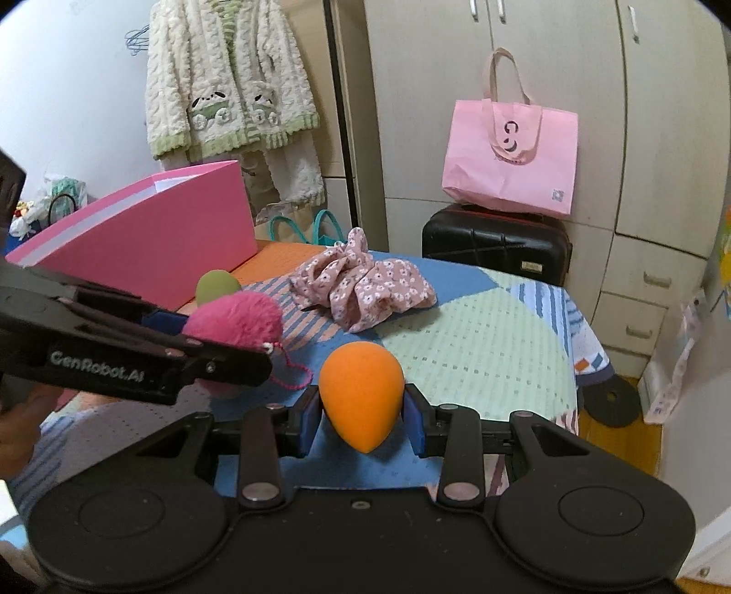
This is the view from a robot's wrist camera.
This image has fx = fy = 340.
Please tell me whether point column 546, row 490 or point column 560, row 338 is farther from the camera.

Point column 560, row 338 is the farther one.

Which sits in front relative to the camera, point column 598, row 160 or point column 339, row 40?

Point column 598, row 160 is in front.

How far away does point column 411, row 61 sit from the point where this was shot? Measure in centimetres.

72.3 cm, roughly.

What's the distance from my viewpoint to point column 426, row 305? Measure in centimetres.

I'd say 24.3 cm.

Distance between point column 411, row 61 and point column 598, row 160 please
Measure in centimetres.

About 55.4 cm apart.

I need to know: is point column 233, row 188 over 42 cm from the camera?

No

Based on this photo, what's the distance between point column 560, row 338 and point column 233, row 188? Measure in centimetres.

Looks like 32.9 cm.

